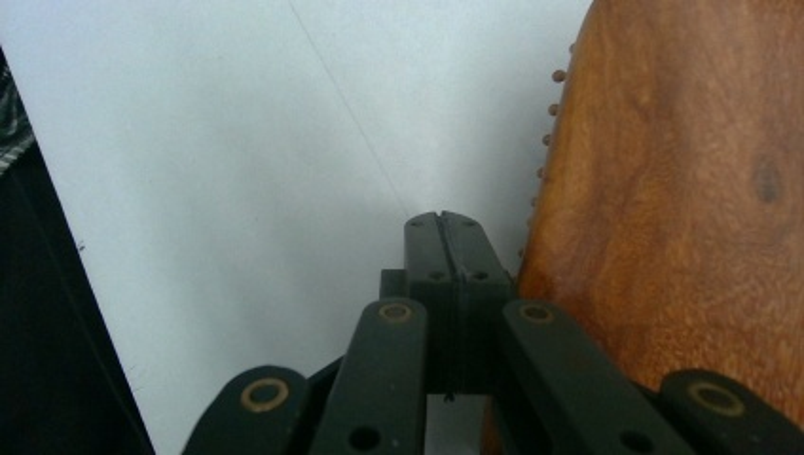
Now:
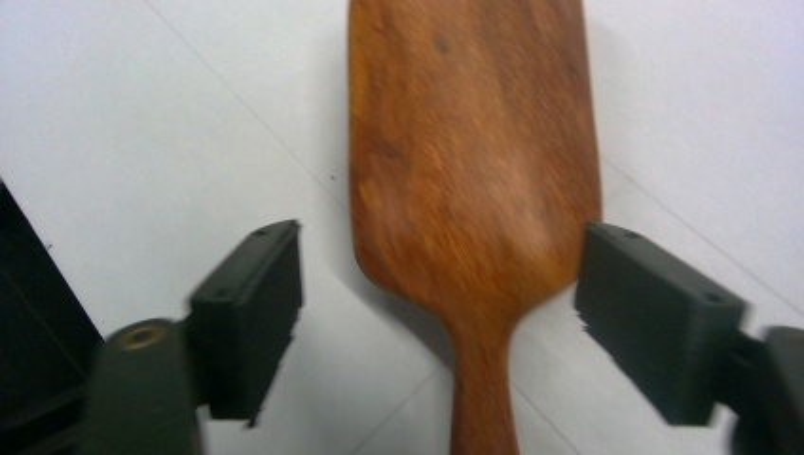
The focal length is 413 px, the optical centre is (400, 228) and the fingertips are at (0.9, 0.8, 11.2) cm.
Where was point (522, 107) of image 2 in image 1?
out of view
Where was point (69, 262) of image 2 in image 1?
[101, 276]
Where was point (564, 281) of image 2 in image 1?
out of view
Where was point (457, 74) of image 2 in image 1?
[780, 252]
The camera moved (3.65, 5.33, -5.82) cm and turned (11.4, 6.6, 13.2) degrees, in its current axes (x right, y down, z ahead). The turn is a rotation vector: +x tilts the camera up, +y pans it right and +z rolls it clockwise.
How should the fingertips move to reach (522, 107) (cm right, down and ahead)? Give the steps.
Match in image 1: out of view, so can't triangulate
Depth ≈ 13.2 cm
Right of the camera = (x − centre x) × depth ÷ focal length = (522 − 400) × 13.2 ÷ 413 = 3.9 cm
Down from the camera = (y − centre y) × depth ÷ focal length = (107 − 228) × 13.2 ÷ 413 = -3.9 cm
Offset = (right, down, depth) − fingertips = (3.9, -3.9, 13.2) − (0.9, 0.8, 11.2) = (3.0, -4.7, 2.0) cm
Between the fingers? no
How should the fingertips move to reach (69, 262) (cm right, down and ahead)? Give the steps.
Match in image 1: (101, 276)
Lens distortion: small
Corrected for the turn = (101, 276) rotated by (-11.4, -6.6, -13.2) degrees = (31, 458)
Disparity in y = 458 − 262 = 196 px
Pixels from centre = 458 − 228 = 230 px
Depth = (focal length × move down − pixels from centre × move ahead) ÷ disparity = (413 × 5.33 − 230 × (-5.82)) ÷ 196 = (2201.29 − (-1338.6)) ÷ 196 = 3539.89 ÷ 196 = 18.1 cm
Right of the camera ≈ -14.7 cm
Down from the camera ≈ 1.5 cm
Offset = (right, down, depth) − fingertips = (-14.7, 1.5, 18.1) − (0.9, 0.8, 11.2) = (-15.6, 0.7, 6.9) cm
Between the fingers? no
